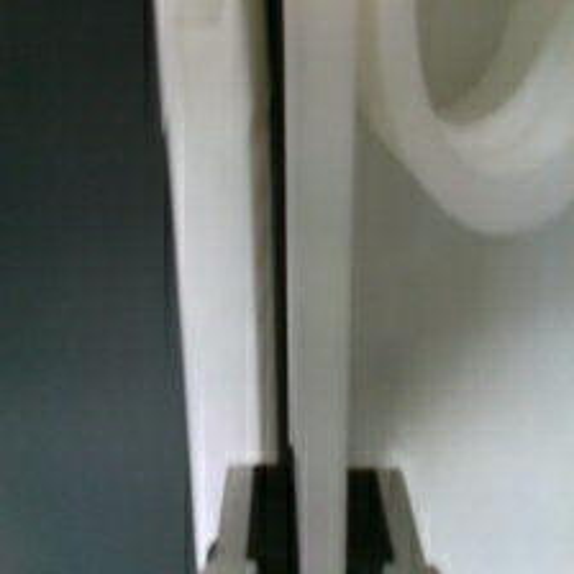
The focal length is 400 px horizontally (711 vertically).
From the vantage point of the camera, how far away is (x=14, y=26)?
0.413 feet

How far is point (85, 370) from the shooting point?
147 millimetres

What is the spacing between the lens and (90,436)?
0.15m

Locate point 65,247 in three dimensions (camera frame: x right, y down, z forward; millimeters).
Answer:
(-77, -7, 138)

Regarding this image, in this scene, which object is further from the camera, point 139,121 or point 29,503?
point 29,503

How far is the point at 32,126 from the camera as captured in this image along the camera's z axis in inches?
5.17

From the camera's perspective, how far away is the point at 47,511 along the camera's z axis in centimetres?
16.2

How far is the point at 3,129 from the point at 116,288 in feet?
0.15

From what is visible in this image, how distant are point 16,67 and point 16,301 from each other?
4.7 cm

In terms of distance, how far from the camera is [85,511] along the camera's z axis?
159 mm

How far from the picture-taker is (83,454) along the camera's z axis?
0.15m

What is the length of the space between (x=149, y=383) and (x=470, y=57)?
0.12m

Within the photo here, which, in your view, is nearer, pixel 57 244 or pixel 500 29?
pixel 500 29

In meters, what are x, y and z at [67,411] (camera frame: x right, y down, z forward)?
(-0.083, 0.027, 0.151)

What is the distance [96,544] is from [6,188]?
8.3cm

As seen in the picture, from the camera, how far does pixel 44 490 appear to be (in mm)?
160

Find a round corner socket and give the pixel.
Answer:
[483,116]
